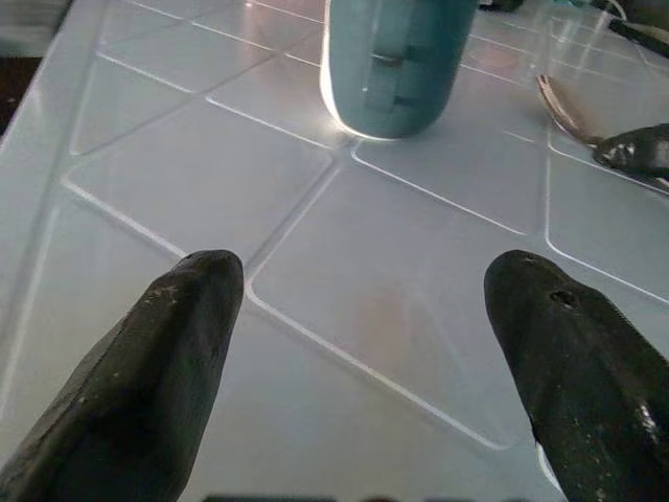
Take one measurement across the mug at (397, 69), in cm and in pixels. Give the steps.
Actual size ≈ 7.1 cm
Endpoints: (321, 69), (457, 69)
Size in the image = 457 − 321 = 136 px
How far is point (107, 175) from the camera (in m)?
0.187
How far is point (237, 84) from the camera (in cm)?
27.8
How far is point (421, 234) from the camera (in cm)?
18.1
